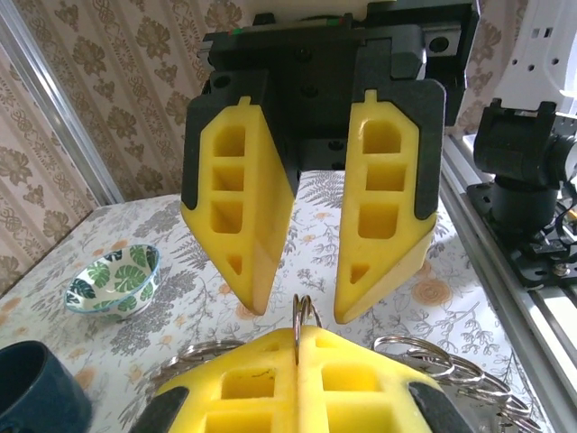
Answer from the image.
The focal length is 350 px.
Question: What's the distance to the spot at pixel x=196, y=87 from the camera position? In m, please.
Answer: 0.678

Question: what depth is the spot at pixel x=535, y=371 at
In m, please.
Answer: 0.282

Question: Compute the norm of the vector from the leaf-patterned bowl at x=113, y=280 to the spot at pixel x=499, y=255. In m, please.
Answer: 0.495

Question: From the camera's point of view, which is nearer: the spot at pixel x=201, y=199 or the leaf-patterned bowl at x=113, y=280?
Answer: spot at pixel x=201, y=199

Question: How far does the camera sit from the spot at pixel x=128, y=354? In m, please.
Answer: 0.398

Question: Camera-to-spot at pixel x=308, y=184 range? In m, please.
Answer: 0.644

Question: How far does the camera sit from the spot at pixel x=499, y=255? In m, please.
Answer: 0.388

